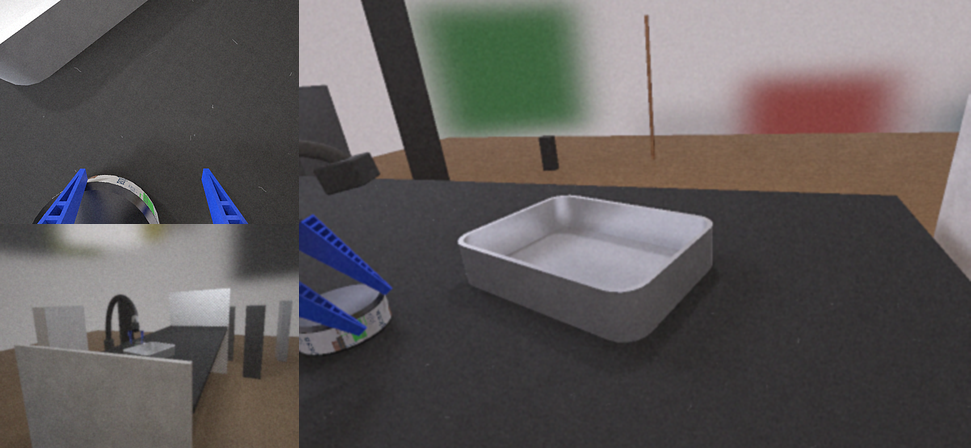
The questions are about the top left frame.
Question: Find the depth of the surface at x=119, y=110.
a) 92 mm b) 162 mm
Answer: b)

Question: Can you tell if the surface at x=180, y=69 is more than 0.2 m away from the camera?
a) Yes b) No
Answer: b)

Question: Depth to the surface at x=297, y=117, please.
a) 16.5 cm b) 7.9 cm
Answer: a)

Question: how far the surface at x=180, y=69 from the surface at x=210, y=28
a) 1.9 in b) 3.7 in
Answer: a)

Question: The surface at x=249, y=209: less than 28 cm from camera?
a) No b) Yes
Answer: b)

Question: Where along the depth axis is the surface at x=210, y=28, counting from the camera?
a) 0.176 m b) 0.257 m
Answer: a)

